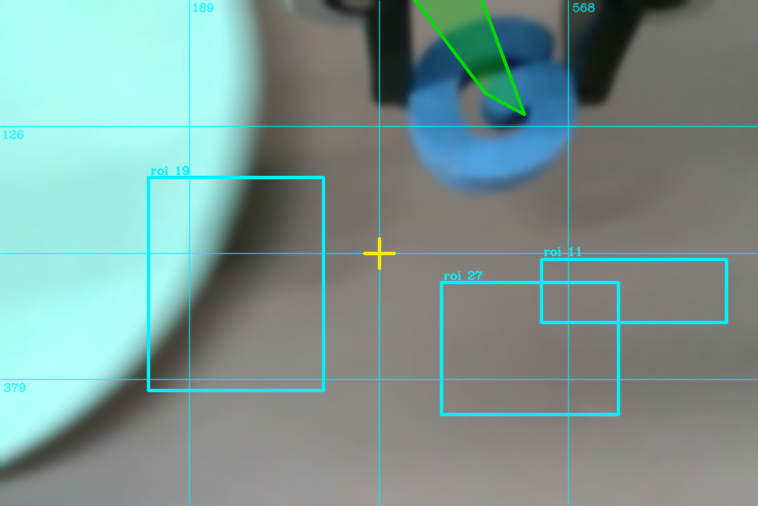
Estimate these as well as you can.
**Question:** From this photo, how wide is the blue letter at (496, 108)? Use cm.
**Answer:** About 3.1 centimeters.

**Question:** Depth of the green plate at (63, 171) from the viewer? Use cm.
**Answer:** 21.7 centimeters or so.

